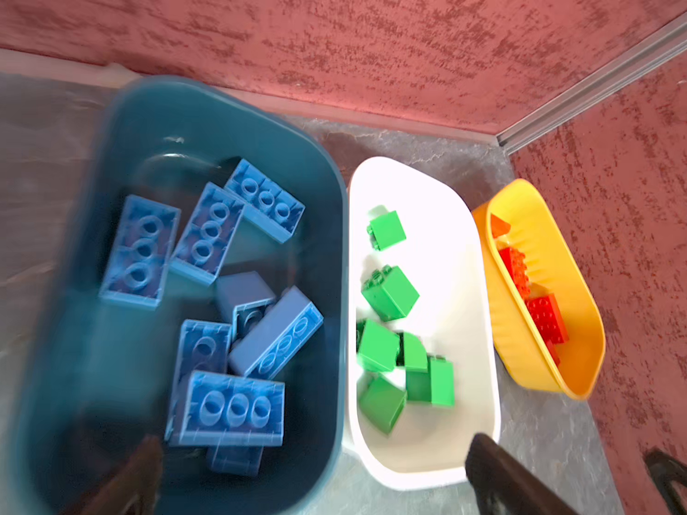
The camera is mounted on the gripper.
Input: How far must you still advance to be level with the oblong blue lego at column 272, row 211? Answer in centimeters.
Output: Looks like 19.5 cm.
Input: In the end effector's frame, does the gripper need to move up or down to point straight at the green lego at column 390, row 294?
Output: You'd move down.
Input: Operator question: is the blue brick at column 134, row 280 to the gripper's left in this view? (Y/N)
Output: Y
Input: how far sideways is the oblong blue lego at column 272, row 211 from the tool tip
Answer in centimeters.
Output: It comes to 3.2 cm left.
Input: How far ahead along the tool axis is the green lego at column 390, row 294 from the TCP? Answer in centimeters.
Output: Around 18.7 cm to go.
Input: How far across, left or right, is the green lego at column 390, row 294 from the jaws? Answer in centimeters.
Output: 7.2 cm right or so.
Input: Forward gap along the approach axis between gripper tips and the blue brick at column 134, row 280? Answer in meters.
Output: 0.115 m along the approach axis.
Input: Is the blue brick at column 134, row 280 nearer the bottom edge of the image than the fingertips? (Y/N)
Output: N.
